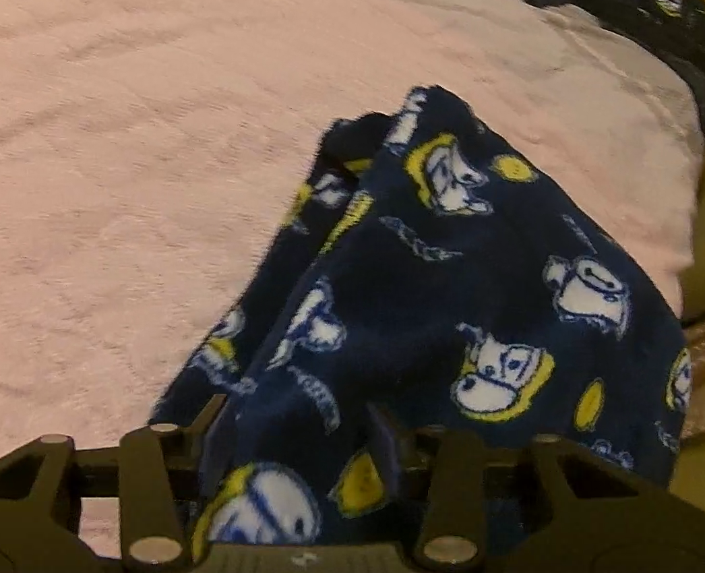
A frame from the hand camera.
1. please estimate depth for the spot at (148, 561)
Reply in plain English.
The camera is 5.6 cm from the spot at (148, 561).
2. Would you say the spot at (335, 145) or the spot at (63, 280) is farther from the camera? Reply in plain English.
The spot at (335, 145) is the more distant one.
3. From the camera, how far is the spot at (362, 2)? Reply in plain English.
I'd estimate 41.0 cm.
4. Report the depth value at the spot at (31, 23). Reply in plain English.
The spot at (31, 23) sits about 26.2 cm away.
5. Estimate how far from the lens the spot at (332, 193) is. Reply in plain English.
26.7 cm from the camera.
